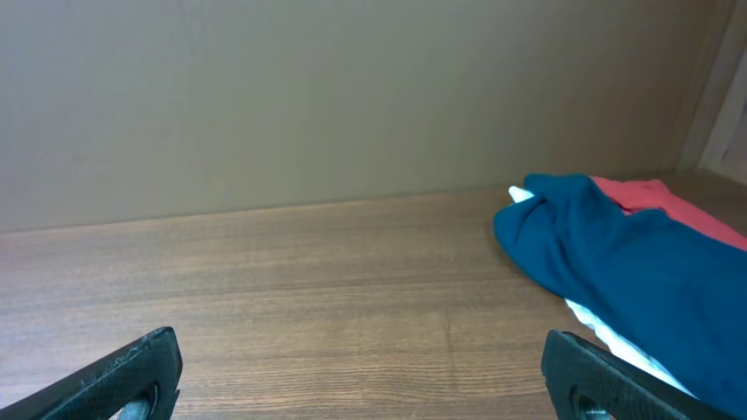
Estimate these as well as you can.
How far does the arm still need to advance before the fingertips are even with the blue cloth near (657, 278) (mm)? Tell me briefly.
Approximately 194 mm.
Is the white garment near (619, 343) on the left or right of the gripper as seen in the photo? Answer in a sentence.
I'm going with right.
left/right distance from the fingertips to the blue cloth near (657, 278)
In mm, please. Tell me briefly.
Maybe 242 mm right.
Going 68 mm along the direction the fingers point: short of the white garment near (619, 343) still? Return a boolean.
True
